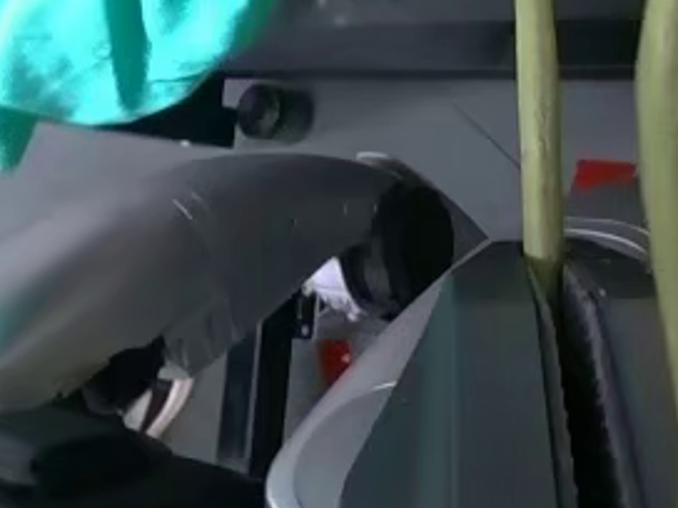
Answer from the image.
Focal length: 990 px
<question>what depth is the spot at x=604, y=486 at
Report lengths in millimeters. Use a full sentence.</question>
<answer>The camera sees the spot at x=604, y=486 at a depth of 68 mm.</answer>
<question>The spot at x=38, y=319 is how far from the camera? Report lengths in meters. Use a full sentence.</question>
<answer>The distance from the camera to the spot at x=38, y=319 is 0.415 m.</answer>
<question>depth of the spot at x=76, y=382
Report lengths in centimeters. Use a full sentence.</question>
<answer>The spot at x=76, y=382 sits 42.1 cm from the camera.</answer>
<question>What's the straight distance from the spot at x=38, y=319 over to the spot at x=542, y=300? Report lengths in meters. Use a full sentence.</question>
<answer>The distance from the spot at x=38, y=319 to the spot at x=542, y=300 is 0.364 m.</answer>
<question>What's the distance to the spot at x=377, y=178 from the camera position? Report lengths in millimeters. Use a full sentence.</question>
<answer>From where the picture was taken, the spot at x=377, y=178 is about 618 mm away.</answer>
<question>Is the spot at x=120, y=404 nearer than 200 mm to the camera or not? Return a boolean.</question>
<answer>False</answer>
